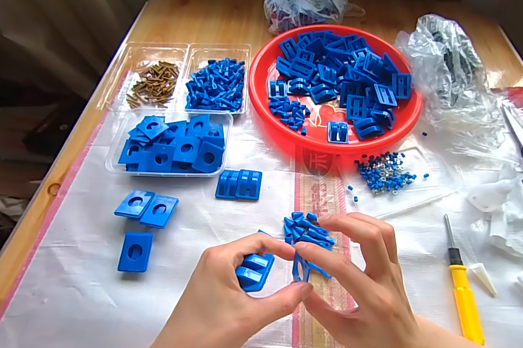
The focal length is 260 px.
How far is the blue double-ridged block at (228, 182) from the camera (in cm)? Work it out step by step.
Edge pixels: (229, 170), (225, 199)
Physical span across the view ≈ 4.3 cm
Span in pixels = √((229 − 225)² + (199 − 170)²) = 29 px
Depth = focal length × physical span / span in pixels = 260 × 4.3 / 29 = 38.6 cm
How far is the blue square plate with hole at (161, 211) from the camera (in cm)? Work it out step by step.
Edge pixels: (167, 196), (151, 226)
Physical span across the view ≈ 4.7 cm
Span in pixels = √((167 − 151)² + (226 − 196)²) = 34 px
Depth = focal length × physical span / span in pixels = 260 × 4.7 / 34 = 35.9 cm
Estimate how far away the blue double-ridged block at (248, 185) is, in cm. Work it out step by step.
Edge pixels: (250, 170), (246, 200)
Physical span across the view ≈ 4.4 cm
Span in pixels = √((250 − 246)² + (200 − 170)²) = 30 px
Depth = focal length × physical span / span in pixels = 260 × 4.4 / 30 = 38.1 cm
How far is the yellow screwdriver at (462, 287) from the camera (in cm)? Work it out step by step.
Edge pixels: (446, 214), (474, 342)
Physical span across the view ≈ 16.2 cm
Span in pixels = √((474 − 446)² + (342 − 214)²) = 131 px
Depth = focal length × physical span / span in pixels = 260 × 16.2 / 131 = 32.2 cm
